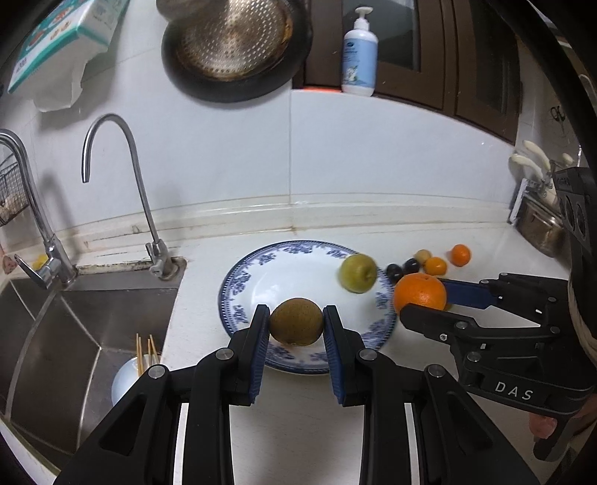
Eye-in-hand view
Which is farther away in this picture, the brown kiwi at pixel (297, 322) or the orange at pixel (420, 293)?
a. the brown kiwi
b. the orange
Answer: b.
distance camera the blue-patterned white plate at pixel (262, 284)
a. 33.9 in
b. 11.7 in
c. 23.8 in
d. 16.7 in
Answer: b.
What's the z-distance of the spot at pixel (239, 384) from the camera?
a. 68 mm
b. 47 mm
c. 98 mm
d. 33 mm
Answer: a.
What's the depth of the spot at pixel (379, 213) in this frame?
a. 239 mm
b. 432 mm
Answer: b.
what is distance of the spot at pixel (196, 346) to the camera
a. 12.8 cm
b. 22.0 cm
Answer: b.
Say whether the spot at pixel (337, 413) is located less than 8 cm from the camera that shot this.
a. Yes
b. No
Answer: b.
